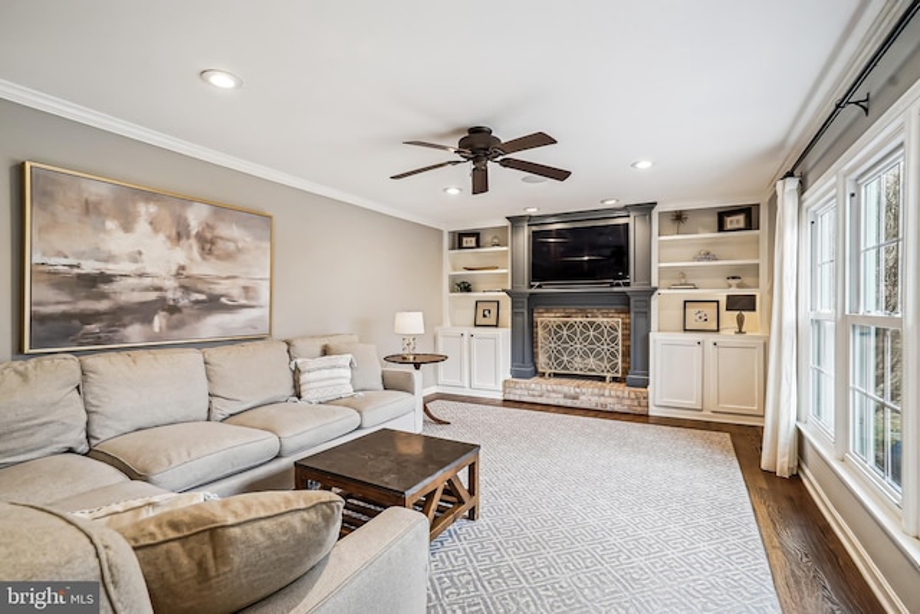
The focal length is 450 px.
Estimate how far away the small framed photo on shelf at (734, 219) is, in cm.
488.3
